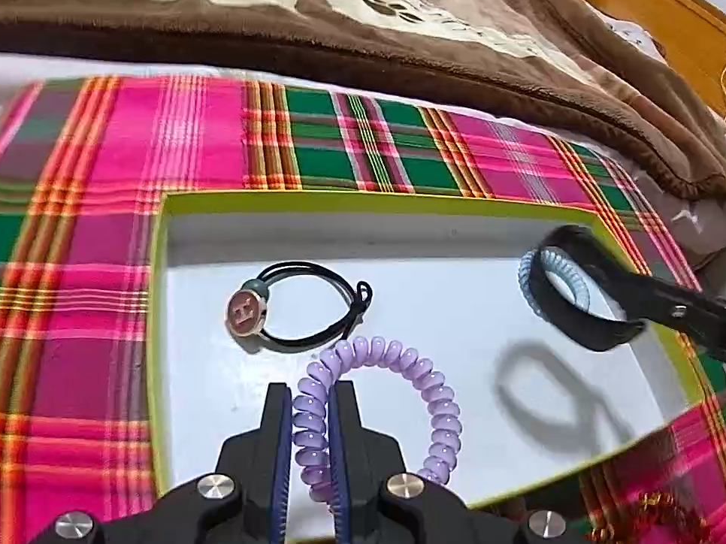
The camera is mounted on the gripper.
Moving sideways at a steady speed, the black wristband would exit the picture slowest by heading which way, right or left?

right

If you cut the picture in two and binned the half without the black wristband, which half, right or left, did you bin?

right

